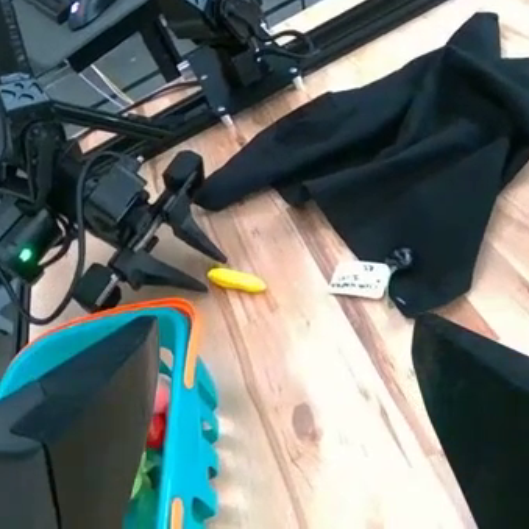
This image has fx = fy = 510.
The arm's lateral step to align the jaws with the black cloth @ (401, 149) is 0.140 m right.
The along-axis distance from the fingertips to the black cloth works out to 0.389 m.
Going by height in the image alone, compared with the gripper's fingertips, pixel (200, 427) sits lower.
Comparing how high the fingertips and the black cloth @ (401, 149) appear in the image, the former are lower.
